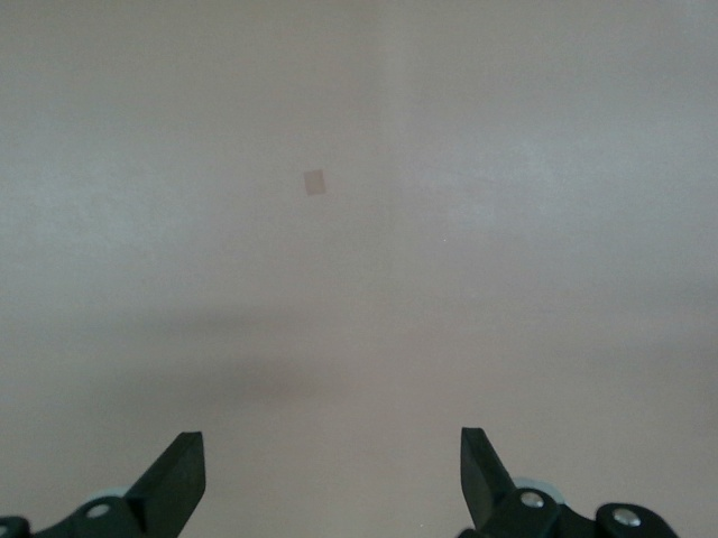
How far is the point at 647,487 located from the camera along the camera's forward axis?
0.575 meters

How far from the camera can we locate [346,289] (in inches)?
21.64

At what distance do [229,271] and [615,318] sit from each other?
49.5 centimetres

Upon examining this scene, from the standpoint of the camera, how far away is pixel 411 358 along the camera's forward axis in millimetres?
558

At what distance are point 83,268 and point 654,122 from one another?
0.735 m

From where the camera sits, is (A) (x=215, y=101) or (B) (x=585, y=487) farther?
(B) (x=585, y=487)

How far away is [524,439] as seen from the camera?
569 millimetres

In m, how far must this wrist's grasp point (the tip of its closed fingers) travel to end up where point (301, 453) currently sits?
0.449

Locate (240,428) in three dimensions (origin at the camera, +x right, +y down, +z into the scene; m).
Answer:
(-0.160, 0.203, 0.568)

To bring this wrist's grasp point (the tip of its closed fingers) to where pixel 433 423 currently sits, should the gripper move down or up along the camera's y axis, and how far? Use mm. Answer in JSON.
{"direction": "down", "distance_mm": 133}

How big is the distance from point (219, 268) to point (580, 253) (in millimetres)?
455

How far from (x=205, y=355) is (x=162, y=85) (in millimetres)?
340

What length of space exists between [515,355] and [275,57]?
1.563 feet

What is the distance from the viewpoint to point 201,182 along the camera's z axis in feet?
1.762

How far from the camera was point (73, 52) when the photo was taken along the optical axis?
522 millimetres

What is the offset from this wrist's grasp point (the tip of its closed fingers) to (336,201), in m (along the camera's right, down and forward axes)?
(-0.022, -0.152, 0.375)

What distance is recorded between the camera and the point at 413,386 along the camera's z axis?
1.845ft

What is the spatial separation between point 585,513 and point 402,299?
38.3 centimetres

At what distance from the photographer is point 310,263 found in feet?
1.793

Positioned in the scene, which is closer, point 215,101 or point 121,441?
point 215,101

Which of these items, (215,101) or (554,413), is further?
(554,413)

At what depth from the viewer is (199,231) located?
21.37 inches

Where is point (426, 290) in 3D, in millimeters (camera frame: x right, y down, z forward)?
(81, 21, 549)

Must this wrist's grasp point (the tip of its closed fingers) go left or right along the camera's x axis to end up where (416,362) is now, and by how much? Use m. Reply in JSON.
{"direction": "right", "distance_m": 0.080}

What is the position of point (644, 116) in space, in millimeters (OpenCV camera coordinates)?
(345, -194, 528)
